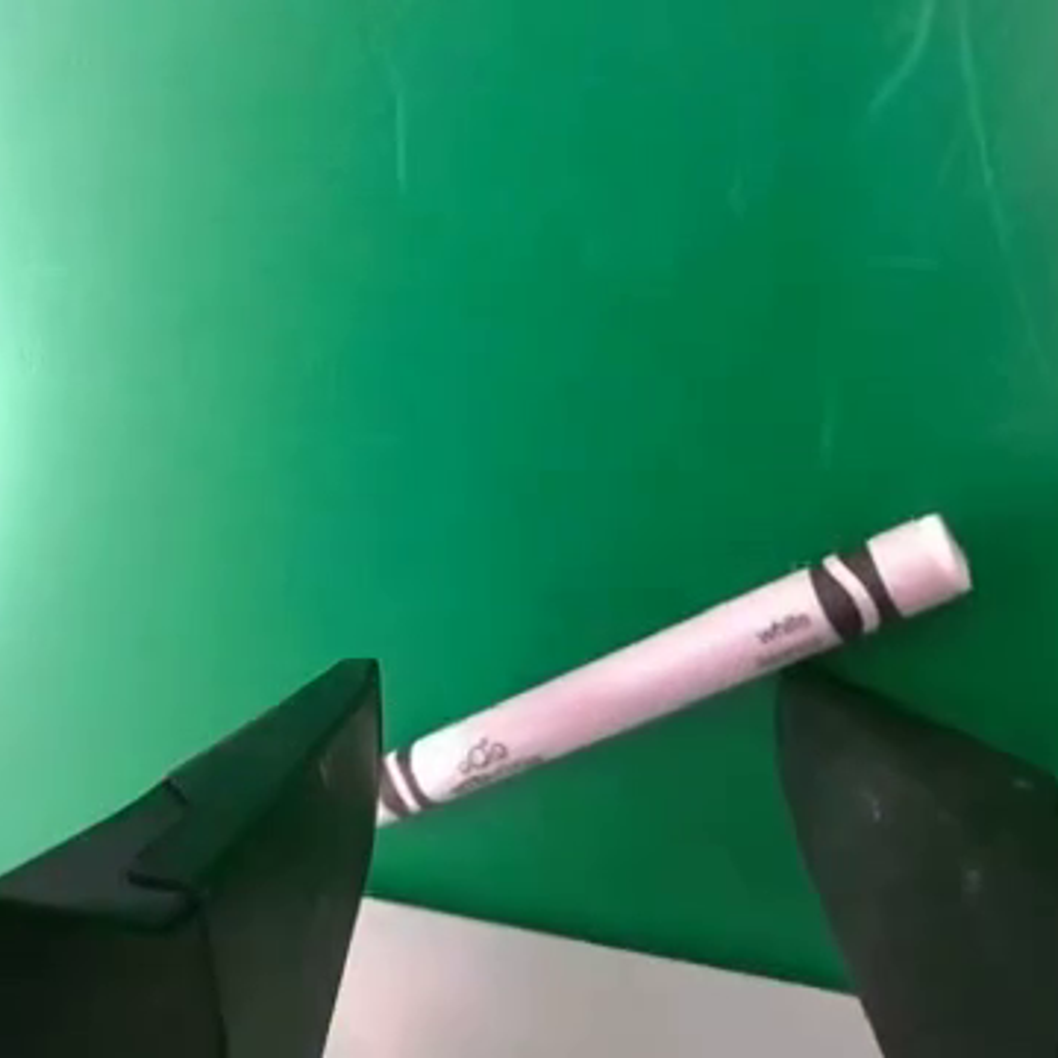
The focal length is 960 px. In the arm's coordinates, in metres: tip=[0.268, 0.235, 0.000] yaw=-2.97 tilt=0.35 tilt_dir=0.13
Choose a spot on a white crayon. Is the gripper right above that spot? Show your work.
White crayon: pixel (683, 674)
Spot straight below the gripper: (593, 692)
Gap right in the picture ≈ 0.010 m
Gap up in the picture ≈ 0.004 m
Picture right, in the arm's axes = (cos(yaw), sin(yaw)) = (cos(-2.97), sin(-2.97)) = (-0.985, -0.171)
Picture up, in the arm's axes = (-sin(yaw), cos(yaw)) = (0.171, -0.985)
Move = gap right × picture right + gap up × picture up = 0.010 × (-0.985, -0.171) + 0.004 × (0.171, -0.985) = (-0.009, -0.006) m
Target = tip + move = (0.268, 0.235) + (-0.009, -0.006) = (0.259, 0.229) m
Distance to move = √((-0.009)² + (-0.006)²) = 0.011 m
Lined up (within 0.02 m)? 0.011 < 0.02, so yes
